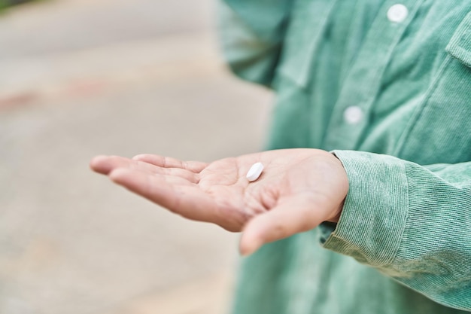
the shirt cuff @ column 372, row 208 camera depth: 22.7in
